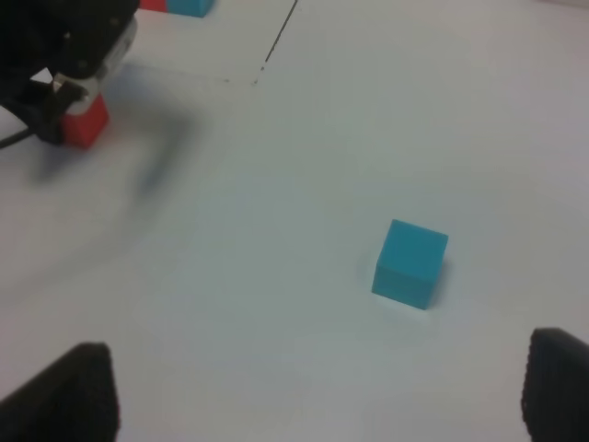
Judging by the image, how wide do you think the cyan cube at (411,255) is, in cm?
It measures about 4.2 cm.
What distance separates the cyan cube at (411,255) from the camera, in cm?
Estimated at 40.2 cm.
